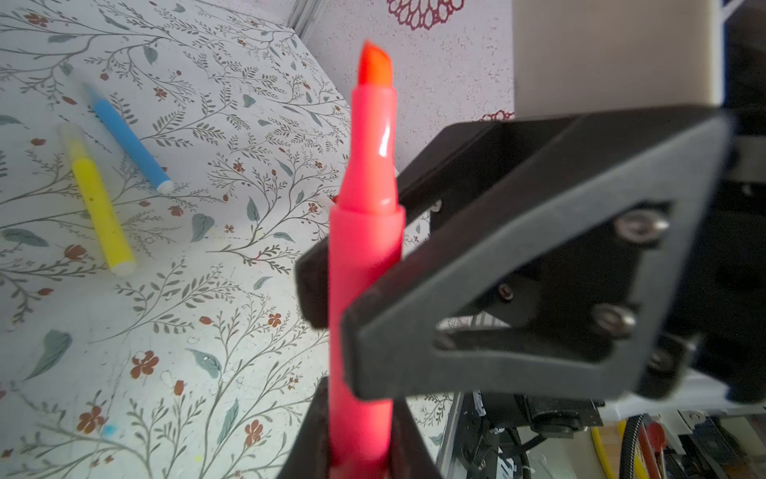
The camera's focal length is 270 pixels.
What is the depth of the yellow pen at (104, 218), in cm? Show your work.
True size: about 13.5 cm
Opposite edges: (67, 122), (126, 275)
Size in the image = sqrt((126 - 67)^2 + (275 - 122)^2) = 164 px
Distance = focal length * true size / size in the image = 270 * 13.5 / 164 = 22.2 cm
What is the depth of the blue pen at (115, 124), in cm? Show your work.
True size: about 12.8 cm
Opposite edges: (82, 82), (169, 193)
Size in the image = sqrt((169 - 82)^2 + (193 - 82)^2) = 141 px
Distance = focal length * true size / size in the image = 270 * 12.8 / 141 = 24.5 cm
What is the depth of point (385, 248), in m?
0.051
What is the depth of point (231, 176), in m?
0.322
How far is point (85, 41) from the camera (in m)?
0.284
